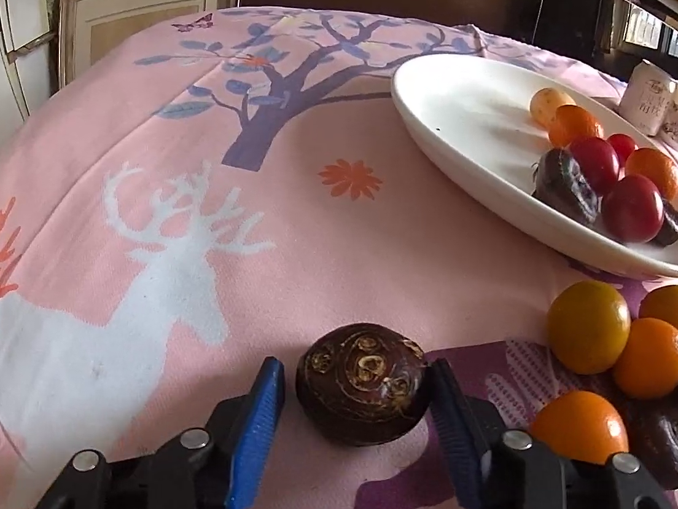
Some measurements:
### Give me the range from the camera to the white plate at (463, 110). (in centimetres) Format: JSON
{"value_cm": 25.7}

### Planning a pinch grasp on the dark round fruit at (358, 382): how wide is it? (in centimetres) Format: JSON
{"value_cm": 3.8}

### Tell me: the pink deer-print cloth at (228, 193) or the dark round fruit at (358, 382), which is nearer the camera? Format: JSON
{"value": "dark round fruit"}

